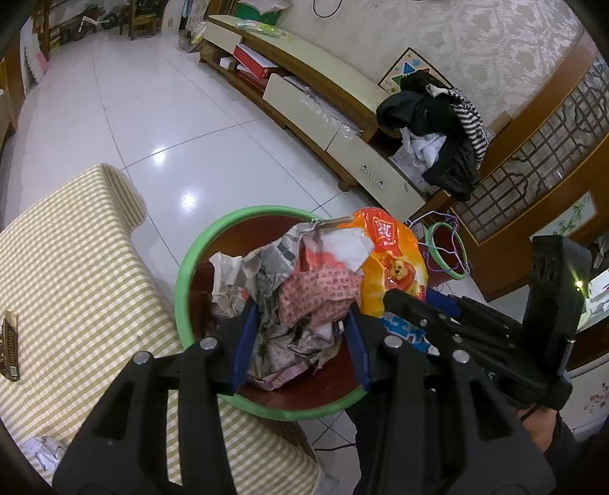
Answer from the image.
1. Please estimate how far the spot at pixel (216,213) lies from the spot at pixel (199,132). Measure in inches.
18.4 in
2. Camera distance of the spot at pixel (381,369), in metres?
0.062 m
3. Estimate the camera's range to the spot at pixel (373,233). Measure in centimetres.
19.1 cm
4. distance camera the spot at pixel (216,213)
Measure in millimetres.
785 mm
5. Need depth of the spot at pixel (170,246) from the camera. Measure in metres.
0.665 m
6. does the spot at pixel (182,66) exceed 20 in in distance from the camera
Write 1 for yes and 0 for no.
1
